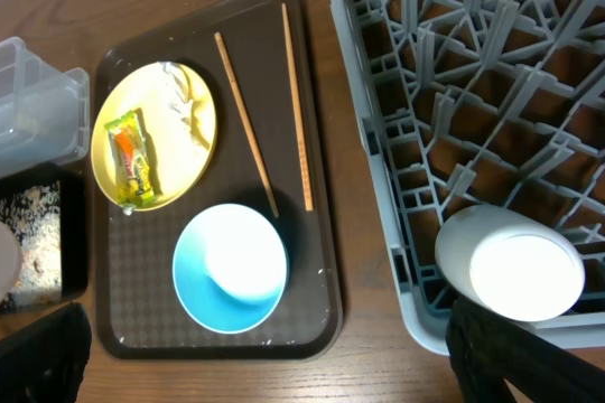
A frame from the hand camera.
From the hand's current position, the white cup at 509,263 is to the right.
The horizontal offset in the image from the tool tip to the blue bowl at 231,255 is 3 centimetres left.
The white cup at 509,263 lies ahead of the gripper tips, along the gripper axis, by 10 centimetres.
With respect to the fingers, the crinkly green-and-orange wrapper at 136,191 is located on the left.
The forward distance from the fingertips along the approach axis to the blue bowl is 25 centimetres.
